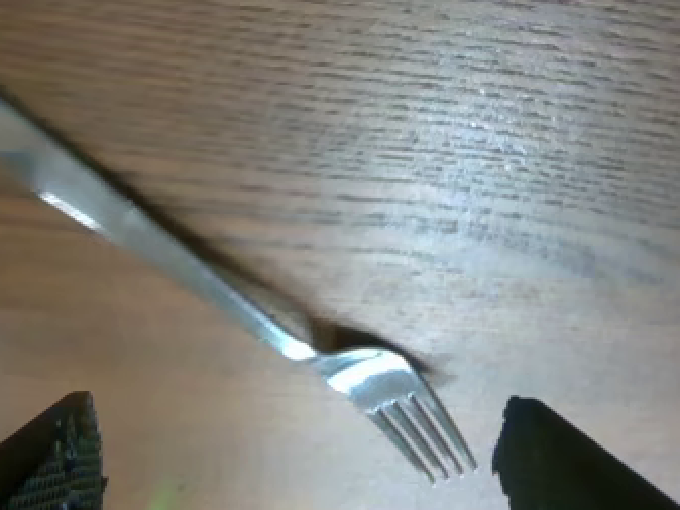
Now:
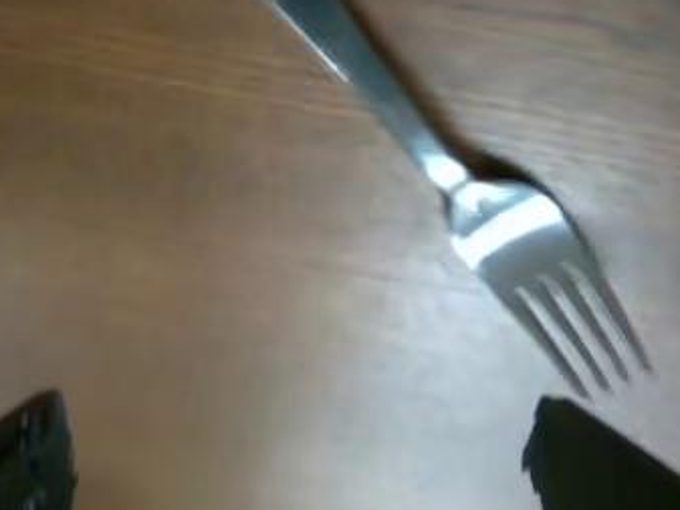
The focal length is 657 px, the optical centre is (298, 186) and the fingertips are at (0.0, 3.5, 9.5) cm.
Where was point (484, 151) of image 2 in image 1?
[336, 324]
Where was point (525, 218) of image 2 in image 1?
[376, 366]
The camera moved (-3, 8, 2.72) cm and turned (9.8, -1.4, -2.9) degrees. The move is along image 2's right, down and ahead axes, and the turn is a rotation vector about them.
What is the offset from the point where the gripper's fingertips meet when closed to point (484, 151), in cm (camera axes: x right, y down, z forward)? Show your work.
Match in image 1: (336, 324)
Lens distortion: small
With the camera's turn undone = (336, 324) rotated by (-9.8, 1.4, 2.9) degrees = (344, 450)
Parallax in y = 450 − 151 = 299 px
Pixels from centre = 450 − 186 = 264 px
Depth = (focal length × move down − pixels from centre × move ahead) / parallax = (657 × 8 − 264 × 2.72) / 299 = (5256 − 718.08) / 299 = 4537.92 / 299 = 15.2 cm
Right of the camera = (x − centre x) × depth / focal length = (484 − 298) × 15.2 / 657 = 4.3 cm
Down from the camera = (y − centre y) × depth / focal length = (151 − 186) × 15.2 / 657 = -0.8 cm
Offset = (right, down, depth) − fingertips = (4.3, -0.8, 15.2) − (0.0, 3.5, 9.5) = (4.3, -4.3, 5.7) cm
Between the fingers? no
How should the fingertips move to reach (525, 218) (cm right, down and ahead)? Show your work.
Match in image 1: (376, 366)
Lens distortion: small
With the camera's turn undone = (376, 366) rotated by (-9.8, 1.4, 2.9) degrees = (385, 499)
Parallax in y = 499 − 218 = 281 px
Pixels from centre = 499 − 186 = 313 px
Depth = (focal length × move down − pixels from centre × move ahead) / parallax = (657 × 8 − 313 × 2.72) / 281 = (5256 − 851.36) / 281 = 4404.64 / 281 = 15.7 cm
Right of the camera = (x − centre x) × depth / focal length = (525 − 298) × 15.7 / 657 = 5.4 cm
Down from the camera = (y − centre y) × depth / focal length = (218 − 186) × 15.7 / 657 = 0.8 cm
Offset = (right, down, depth) − fingertips = (5.4, 0.8, 15.7) − (0.0, 3.5, 9.5) = (5.4, -2.7, 6.2) cm
Between the fingers? no
